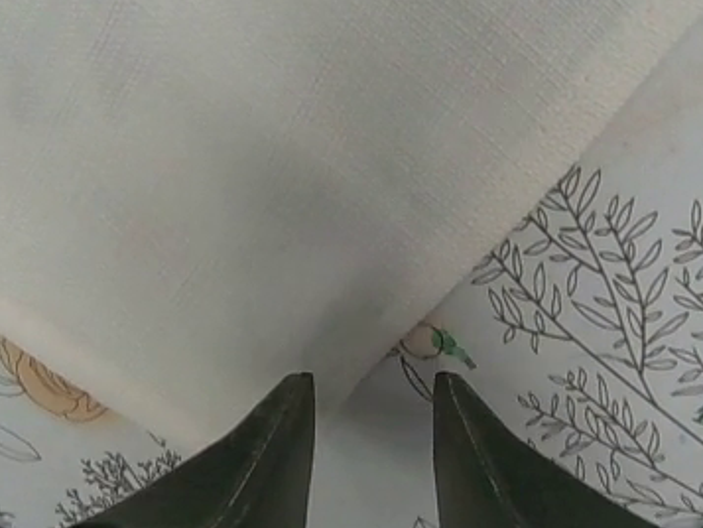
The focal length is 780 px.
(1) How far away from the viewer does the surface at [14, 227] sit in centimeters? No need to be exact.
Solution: 16 cm
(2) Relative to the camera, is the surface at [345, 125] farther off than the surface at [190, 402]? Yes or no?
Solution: no
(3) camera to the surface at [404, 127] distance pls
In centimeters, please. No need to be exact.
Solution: 13 cm
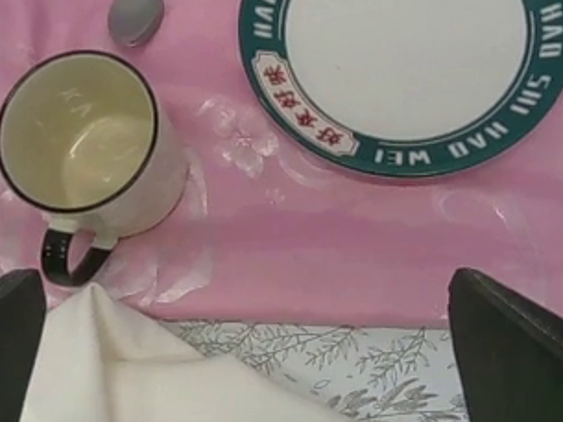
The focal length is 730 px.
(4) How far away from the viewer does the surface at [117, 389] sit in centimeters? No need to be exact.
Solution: 37 cm
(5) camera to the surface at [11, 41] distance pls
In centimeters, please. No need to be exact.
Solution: 46 cm
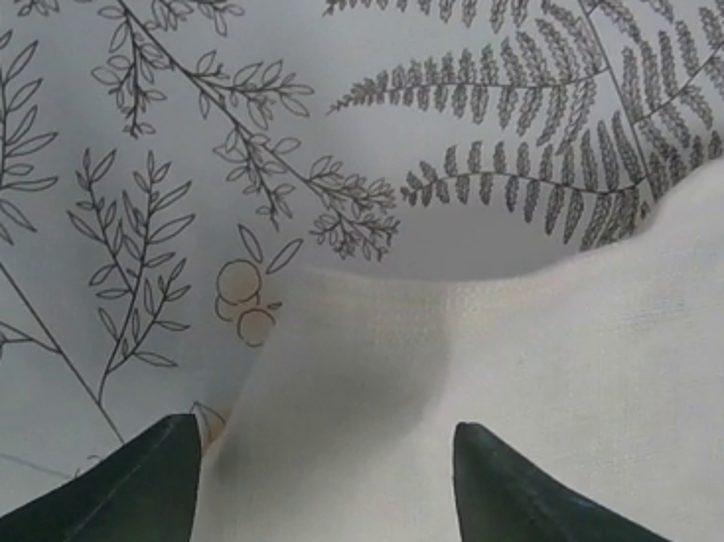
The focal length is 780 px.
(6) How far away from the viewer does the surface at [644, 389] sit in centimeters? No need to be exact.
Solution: 18 cm
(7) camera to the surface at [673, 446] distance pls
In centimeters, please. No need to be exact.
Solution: 19 cm
